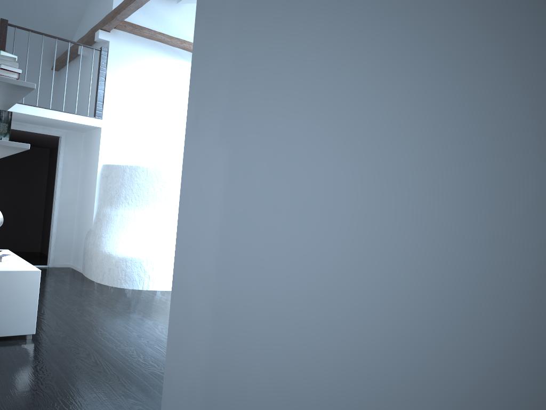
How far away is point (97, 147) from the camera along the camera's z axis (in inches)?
268

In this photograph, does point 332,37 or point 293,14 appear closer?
point 332,37

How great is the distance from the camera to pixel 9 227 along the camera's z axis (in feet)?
28.9

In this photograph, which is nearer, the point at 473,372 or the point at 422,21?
the point at 473,372

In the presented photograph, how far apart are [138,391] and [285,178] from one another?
2436 mm

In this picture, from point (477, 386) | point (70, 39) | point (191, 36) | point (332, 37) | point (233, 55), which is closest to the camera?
point (477, 386)

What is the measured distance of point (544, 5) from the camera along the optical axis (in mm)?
383

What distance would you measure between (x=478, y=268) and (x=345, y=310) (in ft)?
0.54

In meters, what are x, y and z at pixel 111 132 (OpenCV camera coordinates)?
(-2.33, -1.05, 6.84)

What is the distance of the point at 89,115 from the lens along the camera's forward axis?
7.26 m

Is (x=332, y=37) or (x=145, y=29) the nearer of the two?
(x=332, y=37)

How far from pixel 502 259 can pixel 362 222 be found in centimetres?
16

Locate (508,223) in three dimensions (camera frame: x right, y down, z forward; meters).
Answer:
(0.19, 0.02, 0.39)

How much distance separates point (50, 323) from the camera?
3.98 metres

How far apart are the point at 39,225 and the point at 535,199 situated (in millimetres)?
9934

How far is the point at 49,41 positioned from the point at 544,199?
31.2 ft

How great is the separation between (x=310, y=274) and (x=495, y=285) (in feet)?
0.75

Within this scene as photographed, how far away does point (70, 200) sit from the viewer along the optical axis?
24.2 ft

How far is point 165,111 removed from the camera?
733 centimetres

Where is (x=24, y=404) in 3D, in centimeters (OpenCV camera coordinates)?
(-125, 100, 238)

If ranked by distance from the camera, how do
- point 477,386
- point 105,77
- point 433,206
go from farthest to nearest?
point 105,77 > point 433,206 > point 477,386

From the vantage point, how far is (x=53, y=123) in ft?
22.0

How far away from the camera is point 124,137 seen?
22.8ft
